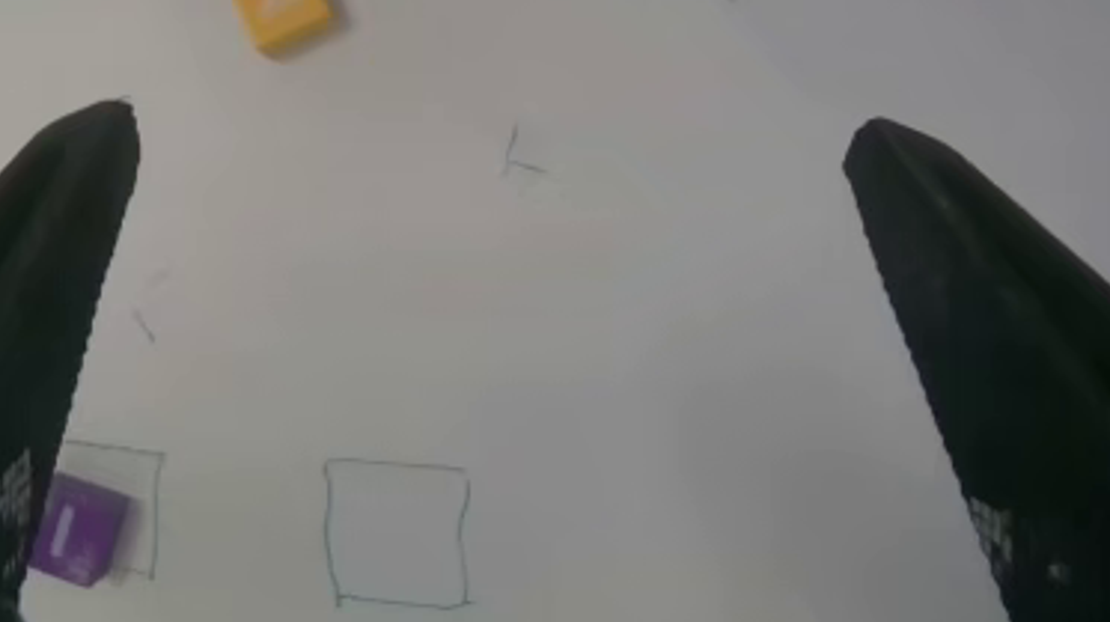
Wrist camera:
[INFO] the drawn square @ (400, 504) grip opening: 4.7 cm
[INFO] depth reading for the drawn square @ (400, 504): 33.3 cm
